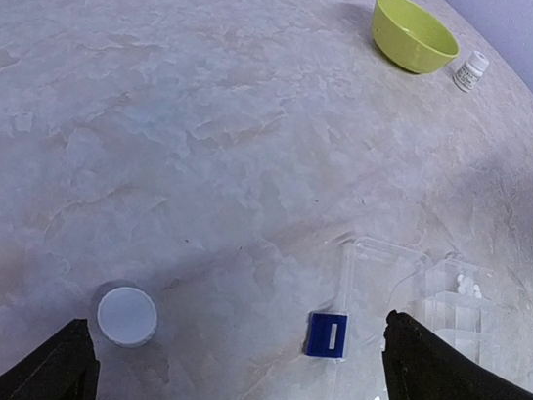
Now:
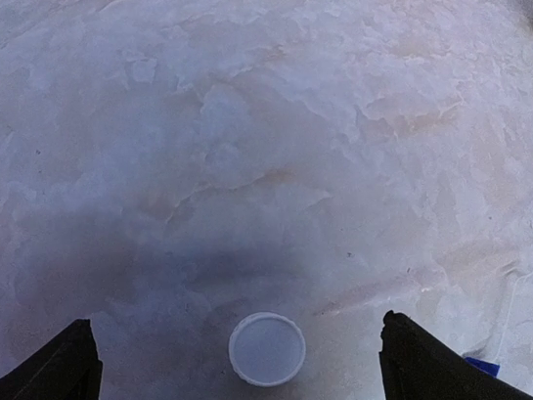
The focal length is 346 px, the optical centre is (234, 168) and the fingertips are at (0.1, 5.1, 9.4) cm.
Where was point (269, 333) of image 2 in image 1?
[126, 304]
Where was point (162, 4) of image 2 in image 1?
[37, 68]
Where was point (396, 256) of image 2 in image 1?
[228, 238]
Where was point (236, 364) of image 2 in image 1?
[104, 329]
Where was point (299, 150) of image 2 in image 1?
[141, 168]
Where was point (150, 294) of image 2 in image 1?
[37, 287]
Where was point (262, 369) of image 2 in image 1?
[125, 332]
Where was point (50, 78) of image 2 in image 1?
out of view
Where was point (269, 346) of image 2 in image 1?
[128, 314]
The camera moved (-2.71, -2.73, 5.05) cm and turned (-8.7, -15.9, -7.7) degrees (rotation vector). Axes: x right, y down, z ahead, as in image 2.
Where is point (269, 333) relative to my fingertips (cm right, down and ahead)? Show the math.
Match in image 1: (126, 304)
Lens distortion: significant, but it mostly cancels in the depth
With the camera's turn undone = (126, 304) rotated by (8.7, 15.9, 7.7) degrees = (215, 233)
Parallax in y = 233 − 333 = -100 px
Pixels from centre = 233 − 168 = 65 px
Depth = (focal length × move down − pixels from centre × move ahead) ÷ parallax = (346 × (-2.73) − 65 × 5.05) ÷ (-100) = (-944.58 − 328.25) ÷ (-100) = -1272.83 ÷ (-100) = 12.7 cm
Right of the camera ≈ 1.4 cm
Down from the camera ≈ 6.6 cm
From the fingertips = (right, down, depth) − fingertips = (1.4, 6.6, 12.7) − (0.1, 5.1, 9.4) = (1.3, 1.5, 3.3) cm
Between the fingers? no
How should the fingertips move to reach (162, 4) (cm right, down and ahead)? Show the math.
Match in image 1: (37, 68)
Lens distortion: too large to triangulate
Depth ≈ 20.0 cm
Right of the camera ≈ -4.6 cm
Down from the camera ≈ -10.4 cm
From the fingertips = (right, down, depth) − fingertips = (-4.6, -10.4, 20.0) − (0.1, 5.1, 9.4) = (-4.7, -15.5, 10.6) cm
Between the fingers? no
